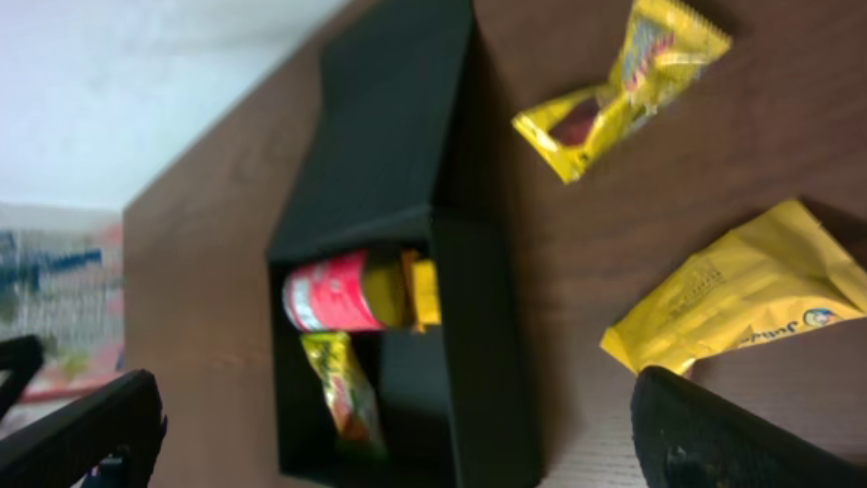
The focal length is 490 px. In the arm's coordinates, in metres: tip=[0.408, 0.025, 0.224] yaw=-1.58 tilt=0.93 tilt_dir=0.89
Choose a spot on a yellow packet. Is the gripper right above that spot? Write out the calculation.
Yellow packet: at (773, 284)
Going straight down, the gripper lands at: (691, 331)
Gap right in the picture ≈ 0.032 m
Gap up in the picture ≈ 0.022 m
Picture right, in the arm's axes = (cos(yaw), sin(yaw)) = (cos(-1.58), sin(-1.58)) = (-0.009, -1.000)
Picture up, in the arm's axes = (-sin(yaw), cos(yaw)) = (1.000, -0.009)
Move = gap right × picture right + gap up × picture up = 0.032 × (-0.009, -1.000) + 0.022 × (1.000, -0.009) = (0.022, -0.032) m
Goal = tip + move = (0.408, 0.025) + (0.022, -0.032) = (0.430, -0.007) m
Distance to move = √(0.022² + (-0.032)²) = 0.039 m
Lined up (within 0.02 m)? 0.039 ≥ 0.02, so no
